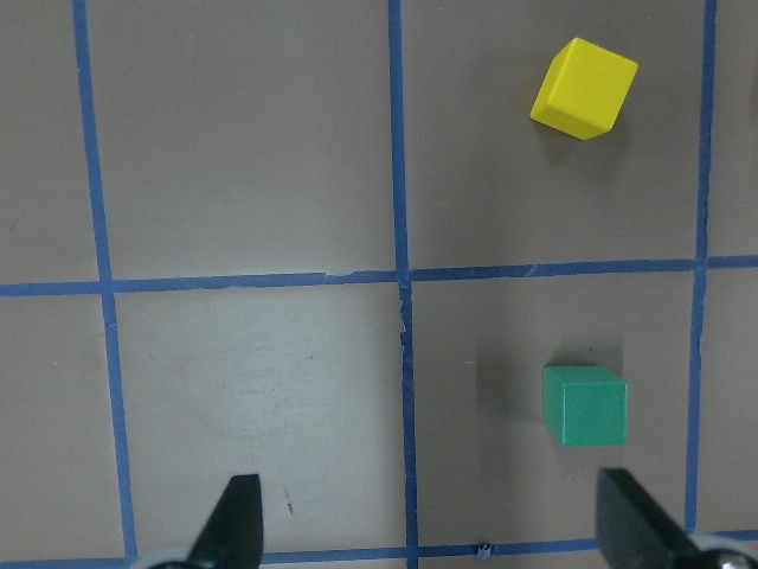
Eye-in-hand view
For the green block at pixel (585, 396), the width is 64 millimeters.
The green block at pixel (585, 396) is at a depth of 410 millimeters.
